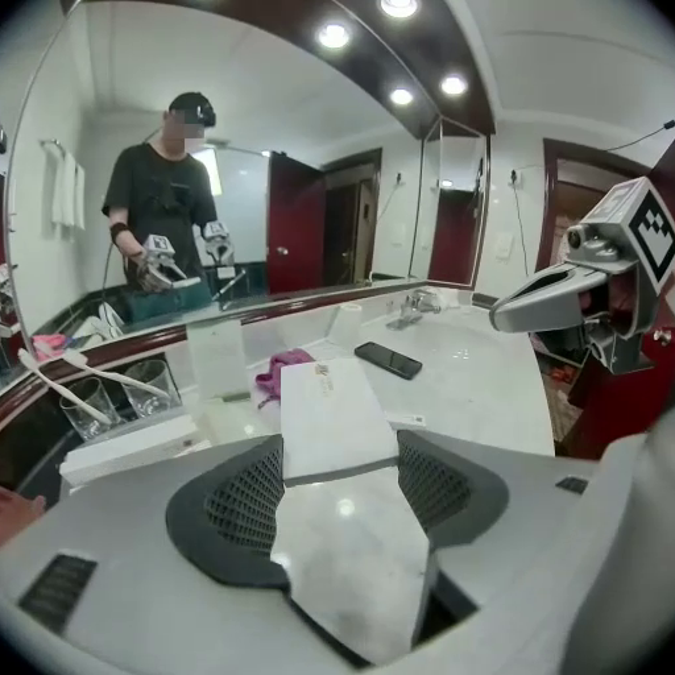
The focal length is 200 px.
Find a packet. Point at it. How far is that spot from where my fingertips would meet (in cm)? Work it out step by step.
Where the fingertips would meet: pixel (351, 424), depth ≈ 11.0 cm
Packet: pixel (331, 417), depth ≈ 11.7 cm
Ahead = object depth − fingertip depth = 11.7 − 11.0 = 0.7 cm
Right of the fingertips ≈ -1.2 cm
Down from the fingertips ≈ -0.2 cm
Distance = √(ahead² + right² + down²) = √(0.7² + (-1.2)² + (-0.2)²) = 1.4 cm
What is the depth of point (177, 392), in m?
0.314
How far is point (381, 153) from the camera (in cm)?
126.7
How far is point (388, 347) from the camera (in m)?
0.574
